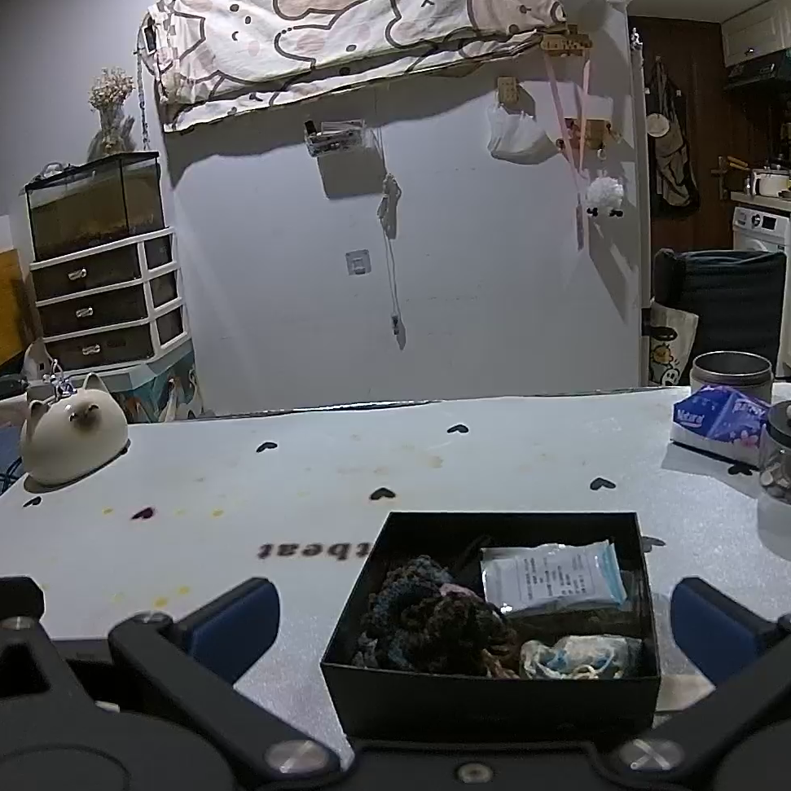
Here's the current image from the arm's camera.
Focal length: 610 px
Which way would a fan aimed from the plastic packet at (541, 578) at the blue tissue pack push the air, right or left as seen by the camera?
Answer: right
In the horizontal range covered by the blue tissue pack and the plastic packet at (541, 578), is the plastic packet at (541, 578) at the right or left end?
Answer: left
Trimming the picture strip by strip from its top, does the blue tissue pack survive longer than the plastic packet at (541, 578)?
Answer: no
